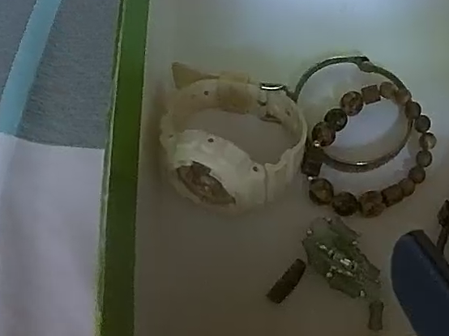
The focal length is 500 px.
the white watch at (207, 169) width estimate (meters)	0.06
camera depth of the white watch at (207, 169) (meters)	0.19
